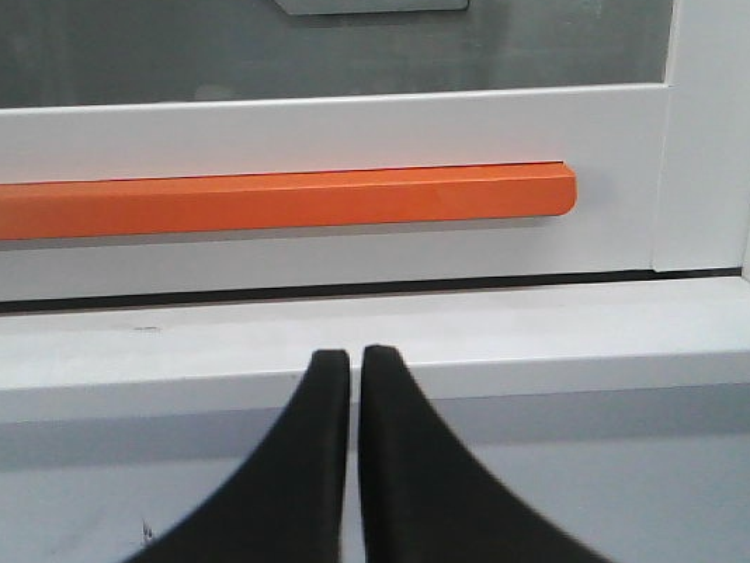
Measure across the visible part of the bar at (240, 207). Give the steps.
True size ≈ 2.8 cm
Opposite edges: (239, 175), (241, 229)
Size in pixels = √((241 - 239)² + (229 - 175)²) = 54 px
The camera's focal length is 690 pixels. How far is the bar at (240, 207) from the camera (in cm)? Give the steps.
Distance = focal length × true size / size in pixels = 690 × 2.8 / 54 = 35.8 cm
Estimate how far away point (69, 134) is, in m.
0.35
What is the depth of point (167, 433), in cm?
34.3
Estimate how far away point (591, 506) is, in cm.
37.5
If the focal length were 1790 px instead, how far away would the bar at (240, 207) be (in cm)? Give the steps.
Distance = focal length × true size / size in pixels = 1790 × 2.8 / 54 = 92.8 cm
